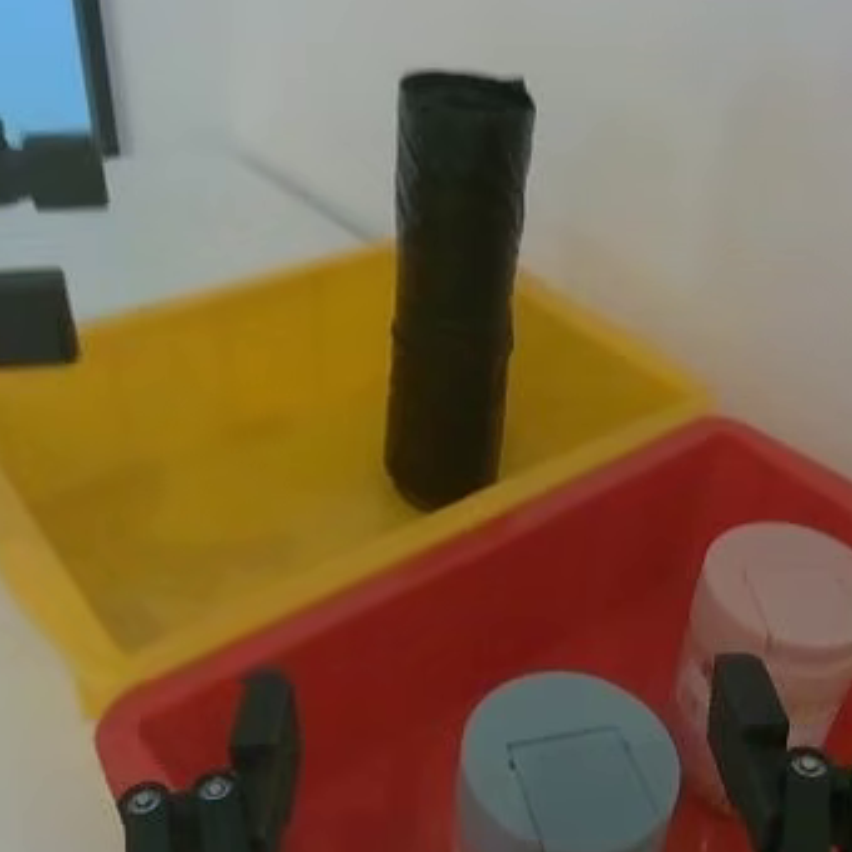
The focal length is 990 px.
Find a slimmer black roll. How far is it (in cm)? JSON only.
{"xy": [462, 121], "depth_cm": 29.6}
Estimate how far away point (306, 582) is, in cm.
27.2
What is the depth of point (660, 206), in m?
0.415
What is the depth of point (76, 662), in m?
0.250
